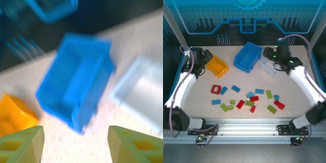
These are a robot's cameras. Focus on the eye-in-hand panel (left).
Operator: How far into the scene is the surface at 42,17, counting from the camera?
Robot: Roughly 16.8 in from the viewpoint.
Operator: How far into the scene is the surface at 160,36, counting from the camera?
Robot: Roughly 15.7 in from the viewpoint.
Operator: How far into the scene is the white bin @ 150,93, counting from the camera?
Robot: Roughly 13.8 in from the viewpoint.
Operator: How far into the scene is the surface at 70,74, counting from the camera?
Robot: Roughly 17.9 in from the viewpoint.
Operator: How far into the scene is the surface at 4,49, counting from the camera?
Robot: Roughly 21.7 in from the viewpoint.
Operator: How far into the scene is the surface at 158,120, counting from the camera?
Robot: Roughly 12.6 in from the viewpoint.
